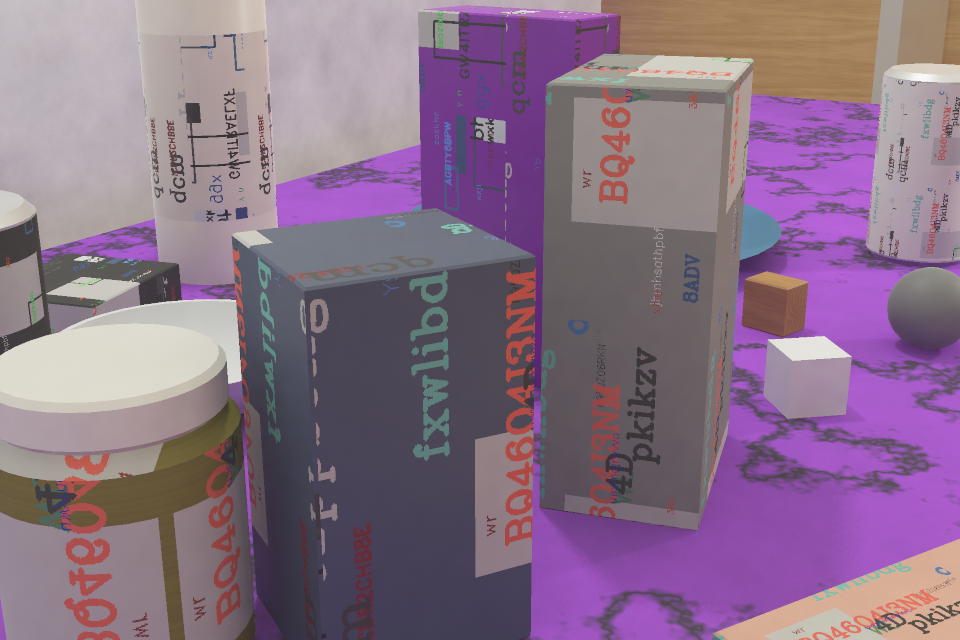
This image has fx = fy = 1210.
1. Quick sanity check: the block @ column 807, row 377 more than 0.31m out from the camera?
Yes
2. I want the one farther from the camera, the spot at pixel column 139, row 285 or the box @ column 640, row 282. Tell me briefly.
The spot at pixel column 139, row 285, I'd say.
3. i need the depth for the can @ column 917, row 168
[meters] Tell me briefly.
I'd say 0.758m.
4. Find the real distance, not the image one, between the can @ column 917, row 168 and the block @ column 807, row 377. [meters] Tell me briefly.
approx 0.278m
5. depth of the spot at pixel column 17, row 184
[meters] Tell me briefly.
0.858m from the camera.
